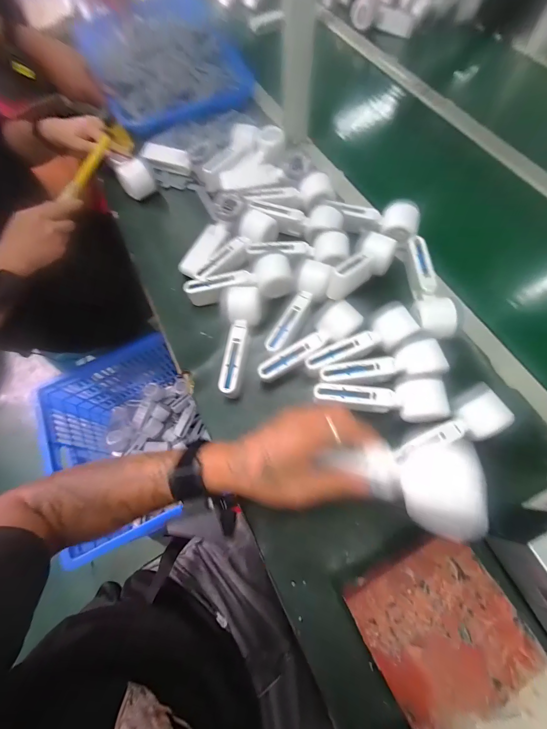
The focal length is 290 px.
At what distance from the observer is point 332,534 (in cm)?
36.9

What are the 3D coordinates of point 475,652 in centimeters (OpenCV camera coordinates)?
(19.1, 27.2, 27.8)

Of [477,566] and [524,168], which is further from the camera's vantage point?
[524,168]

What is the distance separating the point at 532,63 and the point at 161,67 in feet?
3.017

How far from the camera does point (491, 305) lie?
711 mm

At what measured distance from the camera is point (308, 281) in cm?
43.8

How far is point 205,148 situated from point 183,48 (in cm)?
31.8

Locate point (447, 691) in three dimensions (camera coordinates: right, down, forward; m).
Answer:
(0.160, 0.301, 0.270)

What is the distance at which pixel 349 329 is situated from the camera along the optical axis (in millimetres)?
409

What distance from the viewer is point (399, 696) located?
26.8 cm

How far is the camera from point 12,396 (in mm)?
1124

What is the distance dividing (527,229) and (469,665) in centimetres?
75.6

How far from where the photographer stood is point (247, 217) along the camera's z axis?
482mm

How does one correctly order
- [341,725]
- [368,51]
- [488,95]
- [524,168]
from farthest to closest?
[488,95]
[368,51]
[524,168]
[341,725]

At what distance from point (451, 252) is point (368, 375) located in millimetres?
608

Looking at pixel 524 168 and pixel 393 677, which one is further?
pixel 524 168

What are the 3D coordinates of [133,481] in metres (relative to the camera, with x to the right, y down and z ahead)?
(-0.143, 0.120, 0.301)

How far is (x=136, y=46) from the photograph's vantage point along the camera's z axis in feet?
2.115

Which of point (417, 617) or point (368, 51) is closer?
point (417, 617)

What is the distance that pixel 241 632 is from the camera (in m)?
0.404

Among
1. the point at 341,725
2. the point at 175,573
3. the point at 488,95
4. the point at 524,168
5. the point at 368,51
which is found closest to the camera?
the point at 341,725

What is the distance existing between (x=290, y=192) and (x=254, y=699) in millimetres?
747

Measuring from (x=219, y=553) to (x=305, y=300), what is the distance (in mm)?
423
